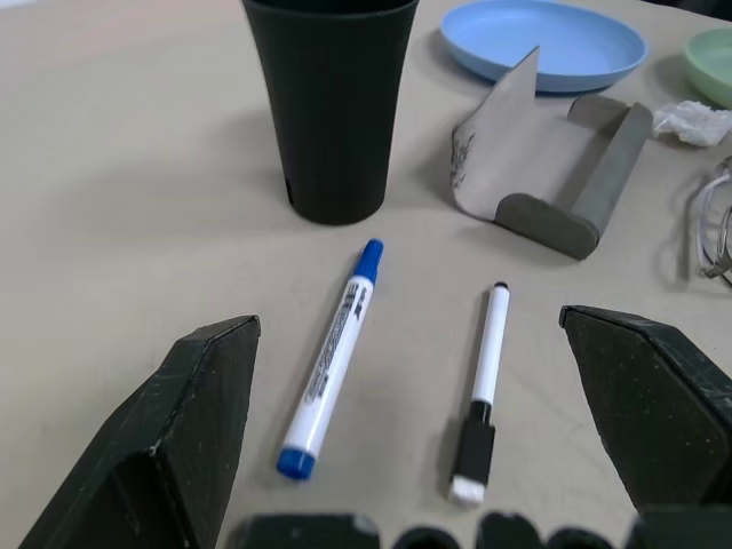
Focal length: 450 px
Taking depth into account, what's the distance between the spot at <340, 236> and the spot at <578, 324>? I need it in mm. 170
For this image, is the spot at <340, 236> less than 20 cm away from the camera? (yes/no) no
